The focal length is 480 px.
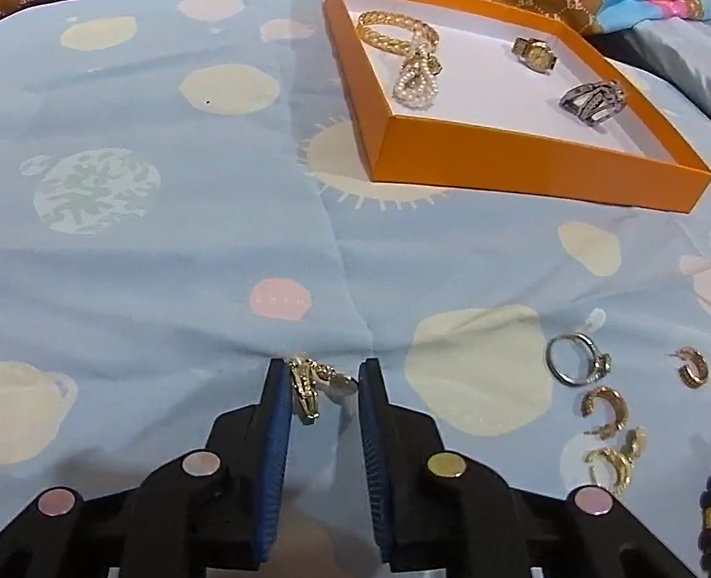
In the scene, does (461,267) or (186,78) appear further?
(186,78)

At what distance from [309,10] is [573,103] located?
0.194 meters

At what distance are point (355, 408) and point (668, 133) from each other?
0.263 m

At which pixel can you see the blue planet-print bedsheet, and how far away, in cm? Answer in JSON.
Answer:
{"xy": [134, 287], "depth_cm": 14.1}

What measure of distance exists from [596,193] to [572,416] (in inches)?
4.77

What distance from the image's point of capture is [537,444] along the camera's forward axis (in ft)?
0.448

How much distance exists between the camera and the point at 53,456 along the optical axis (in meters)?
0.104

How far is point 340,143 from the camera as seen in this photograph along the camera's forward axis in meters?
0.205

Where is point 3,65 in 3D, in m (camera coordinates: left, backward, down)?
(0.205, -0.204, -0.127)

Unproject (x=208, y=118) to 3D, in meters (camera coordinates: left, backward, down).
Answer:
(0.065, -0.199, -0.076)

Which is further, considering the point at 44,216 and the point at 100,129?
the point at 100,129

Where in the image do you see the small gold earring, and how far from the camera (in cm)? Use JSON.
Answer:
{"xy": [309, 389], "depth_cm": 13.2}

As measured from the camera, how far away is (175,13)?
10.43 inches

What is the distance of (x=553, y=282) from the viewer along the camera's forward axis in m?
0.177

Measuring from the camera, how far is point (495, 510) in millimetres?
68

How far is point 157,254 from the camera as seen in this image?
15.0 centimetres

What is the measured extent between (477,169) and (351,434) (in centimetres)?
12.1

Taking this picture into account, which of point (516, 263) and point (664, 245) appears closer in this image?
point (516, 263)

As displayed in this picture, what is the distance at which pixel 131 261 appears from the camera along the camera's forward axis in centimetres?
14.7
